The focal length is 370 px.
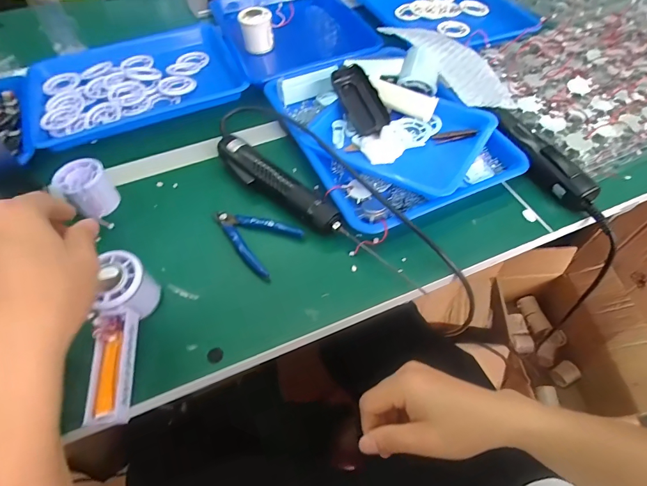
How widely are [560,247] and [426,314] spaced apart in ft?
1.665

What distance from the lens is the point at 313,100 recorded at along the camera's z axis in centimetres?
59.0

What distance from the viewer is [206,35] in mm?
705

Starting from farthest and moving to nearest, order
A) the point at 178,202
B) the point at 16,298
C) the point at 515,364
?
the point at 515,364 → the point at 178,202 → the point at 16,298

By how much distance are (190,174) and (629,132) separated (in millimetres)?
588

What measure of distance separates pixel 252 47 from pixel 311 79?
16.1 centimetres

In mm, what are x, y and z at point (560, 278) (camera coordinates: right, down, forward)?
(669, 100, 1048)

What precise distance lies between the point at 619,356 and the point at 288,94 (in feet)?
3.255

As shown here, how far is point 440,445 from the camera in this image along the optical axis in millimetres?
324

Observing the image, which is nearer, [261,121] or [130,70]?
[261,121]

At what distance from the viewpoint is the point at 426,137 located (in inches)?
19.68

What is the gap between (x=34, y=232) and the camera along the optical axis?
23.0cm

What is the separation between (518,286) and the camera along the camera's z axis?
1.127 meters

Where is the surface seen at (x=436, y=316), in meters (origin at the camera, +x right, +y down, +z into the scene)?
(0.238, 0.155, 0.779)

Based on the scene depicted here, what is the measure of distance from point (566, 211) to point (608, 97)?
22.2 centimetres

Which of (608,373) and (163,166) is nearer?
(163,166)

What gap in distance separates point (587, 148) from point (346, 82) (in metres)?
0.335

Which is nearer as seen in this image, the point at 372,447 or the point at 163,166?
the point at 372,447

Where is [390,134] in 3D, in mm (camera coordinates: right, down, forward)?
(92, -148, 505)

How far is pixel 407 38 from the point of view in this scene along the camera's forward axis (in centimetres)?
53.1

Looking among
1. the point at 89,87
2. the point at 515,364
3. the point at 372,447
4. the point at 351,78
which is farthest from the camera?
the point at 515,364

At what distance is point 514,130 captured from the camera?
505 millimetres

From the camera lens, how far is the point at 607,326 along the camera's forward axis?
0.986m
